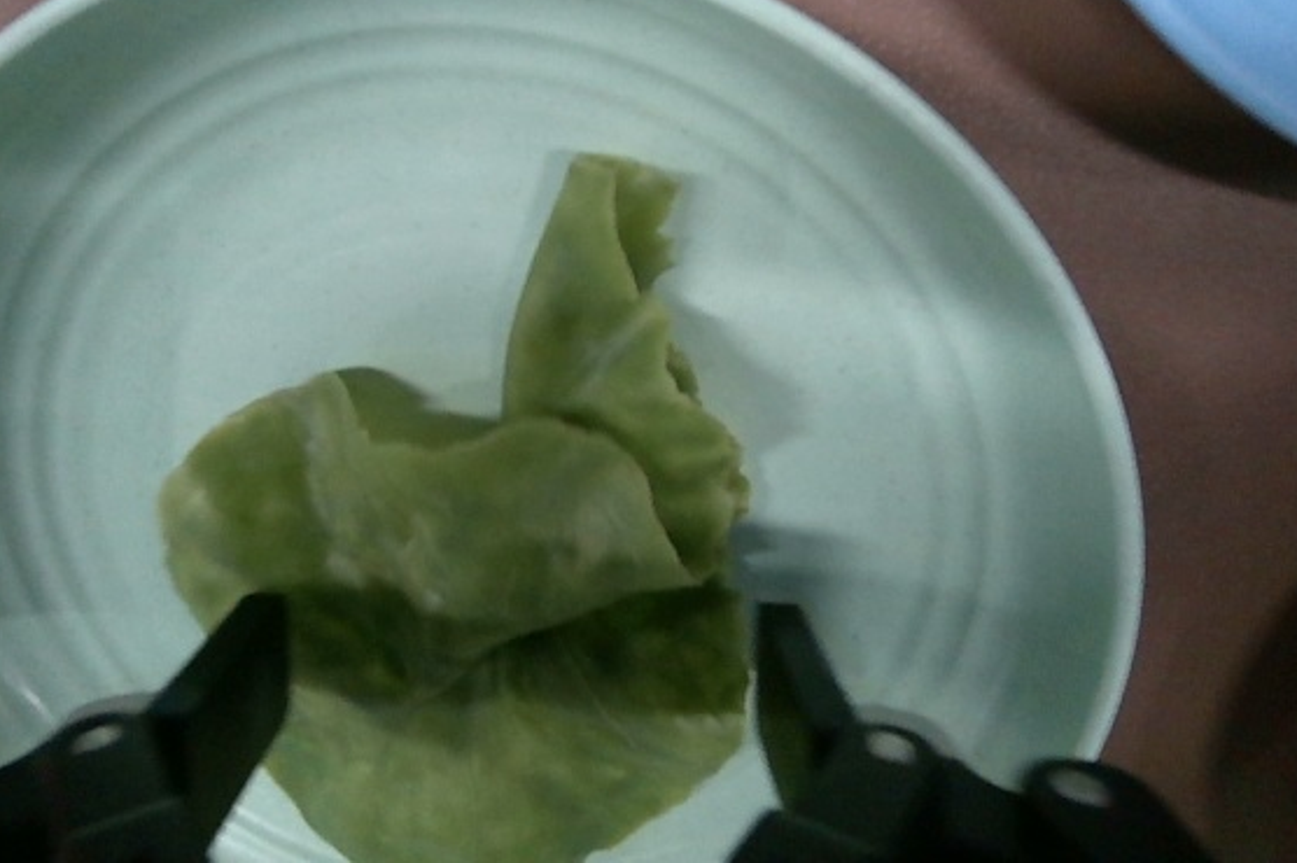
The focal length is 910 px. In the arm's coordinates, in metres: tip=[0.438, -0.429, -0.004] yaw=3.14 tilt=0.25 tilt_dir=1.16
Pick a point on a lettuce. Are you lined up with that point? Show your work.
Lettuce: pixel (505, 609)
Going straight down, the gripper lands at: (522, 655)
Error right in the image ≈ 0.003 m
Error up in the image ≈ 0.029 m
Image right, in the arm's axes = (cos(yaw), sin(yaw)) = (cos(3.14), sin(3.14)) = (-1.000, 0.002)
Image up, in the arm's axes = (-sin(yaw), cos(yaw)) = (-0.002, -1.000)
Move = error right * image right + error up * image up = 0.003 * (-1.000, 0.002) + 0.029 * (-0.002, -1.000) = (-0.003, -0.029) m
New position = tip + move = (0.438, -0.429) + (-0.003, -0.029) = (0.435, -0.458) m
Length of the move = sqrt((-0.003)^2 + (-0.029)^2) = 0.029 m
Lined up (within 0.02 m)? 0.029 >= 0.02, so no
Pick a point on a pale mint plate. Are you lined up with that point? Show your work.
Pale mint plate: pixel (108, 211)
Going straight down, the gripper lands at: (522, 655)
Error right in the image ≈ -0.056 m
Error up in the image ≈ 0.085 m
Image right, in the arm's axes = (cos(yaw), sin(yaw)) = (cos(3.14), sin(3.14)) = (-1.000, 0.002)
Image up, in the arm's axes = (-sin(yaw), cos(yaw)) = (-0.002, -1.000)
Move = error right * image right + error up * image up = -0.056 * (-1.000, 0.002) + 0.085 * (-0.002, -1.000) = (0.056, -0.085) m
New position = tip + move = (0.438, -0.429) + (0.056, -0.085) = (0.494, -0.514) m
Length of the move = sqrt(0.056^2 + (-0.085)^2) = 0.102 m
Lined up (within 0.02 m)? 0.102 >= 0.02, so no
